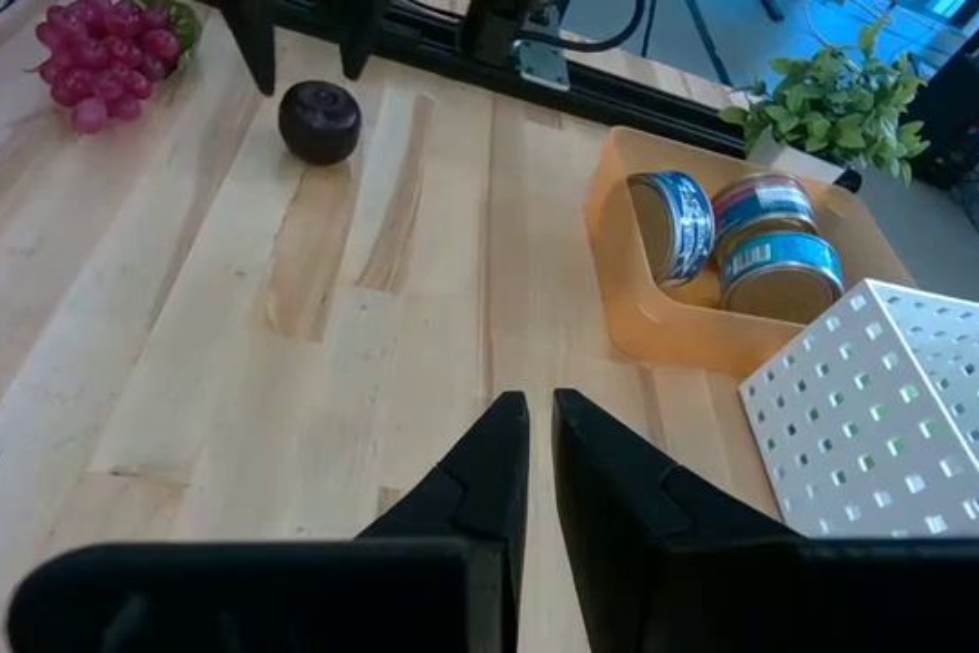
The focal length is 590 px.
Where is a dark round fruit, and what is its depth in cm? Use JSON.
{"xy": [319, 115], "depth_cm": 39.8}
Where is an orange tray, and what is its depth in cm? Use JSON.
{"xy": [669, 325], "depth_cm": 37.7}
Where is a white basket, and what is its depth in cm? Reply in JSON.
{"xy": [911, 405], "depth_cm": 29.6}
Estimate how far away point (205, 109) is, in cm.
42.8
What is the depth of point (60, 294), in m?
0.307
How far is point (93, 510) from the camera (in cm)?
25.3
